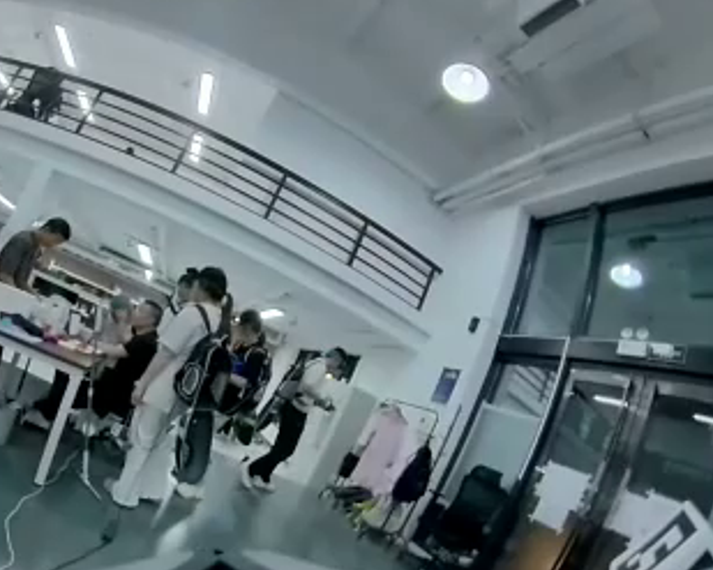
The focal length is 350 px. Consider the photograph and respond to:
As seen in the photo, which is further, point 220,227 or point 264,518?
point 220,227

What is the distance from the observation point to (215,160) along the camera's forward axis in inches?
154.69

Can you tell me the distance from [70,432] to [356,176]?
14.155 feet

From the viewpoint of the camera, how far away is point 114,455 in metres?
1.872

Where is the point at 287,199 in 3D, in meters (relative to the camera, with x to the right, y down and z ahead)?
(-0.782, -1.041, 4.251)

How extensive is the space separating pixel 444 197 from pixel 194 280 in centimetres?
404.6

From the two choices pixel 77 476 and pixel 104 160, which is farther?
pixel 104 160

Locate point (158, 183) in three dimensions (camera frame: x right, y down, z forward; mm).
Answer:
(-1928, -1154, 3249)

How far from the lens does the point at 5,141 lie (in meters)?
2.432

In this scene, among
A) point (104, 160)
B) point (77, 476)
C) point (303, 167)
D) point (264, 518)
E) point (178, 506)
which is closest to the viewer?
point (77, 476)

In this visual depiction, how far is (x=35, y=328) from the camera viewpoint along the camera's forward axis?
4.171ft

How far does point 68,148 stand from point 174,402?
3.119 metres

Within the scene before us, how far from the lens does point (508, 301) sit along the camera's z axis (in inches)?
169.37

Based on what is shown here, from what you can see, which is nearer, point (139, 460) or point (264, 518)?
point (139, 460)

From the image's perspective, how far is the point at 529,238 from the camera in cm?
460.5

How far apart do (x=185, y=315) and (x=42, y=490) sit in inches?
47.95

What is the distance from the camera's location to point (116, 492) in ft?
4.371

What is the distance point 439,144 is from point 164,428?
14.880 ft

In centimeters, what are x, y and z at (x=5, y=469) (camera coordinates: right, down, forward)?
(-170.3, 85.5, 96.5)

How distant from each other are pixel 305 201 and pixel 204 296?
2.745 meters

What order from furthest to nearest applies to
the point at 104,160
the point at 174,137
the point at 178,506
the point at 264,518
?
the point at 174,137 → the point at 104,160 → the point at 264,518 → the point at 178,506

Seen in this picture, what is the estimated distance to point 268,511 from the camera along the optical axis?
250.4 centimetres

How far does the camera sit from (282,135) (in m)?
4.296
